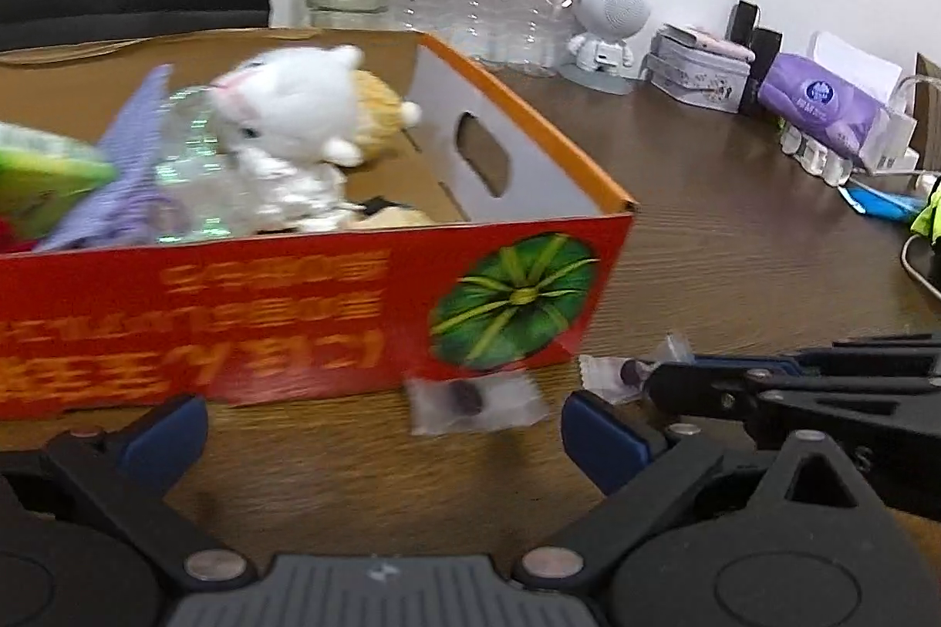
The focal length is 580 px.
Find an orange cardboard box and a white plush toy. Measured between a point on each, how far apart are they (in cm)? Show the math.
Orange cardboard box: at (497, 286), depth ≈ 18.0 cm
White plush toy: at (288, 106), depth ≈ 22.0 cm
Gap across the image ≈ 10.1 cm
Depth gap = 22.0 − 18.0 = 4.0 cm
Distance = √(gap across the image² + depth gap²) = √(10.1² + 4.0²) = 10.9 cm
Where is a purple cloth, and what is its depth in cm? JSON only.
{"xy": [112, 217], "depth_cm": 17.1}
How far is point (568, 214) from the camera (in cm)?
21.6
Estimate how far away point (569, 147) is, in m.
0.216
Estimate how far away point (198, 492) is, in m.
0.158
